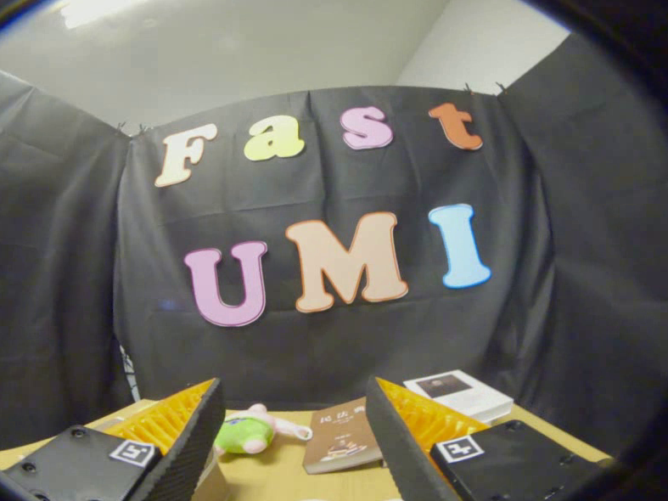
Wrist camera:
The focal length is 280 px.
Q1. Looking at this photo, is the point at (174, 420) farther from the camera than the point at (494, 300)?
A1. no

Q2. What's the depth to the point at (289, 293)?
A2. In this image, the depth of the point at (289, 293) is roughly 897 mm.

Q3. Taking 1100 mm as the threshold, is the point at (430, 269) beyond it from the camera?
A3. no

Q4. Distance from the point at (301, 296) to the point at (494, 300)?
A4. The estimated distance from the point at (301, 296) to the point at (494, 300) is 658 mm.

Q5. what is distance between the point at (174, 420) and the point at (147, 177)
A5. In the real scene, the point at (174, 420) and the point at (147, 177) are separated by 1285 mm, point to point.

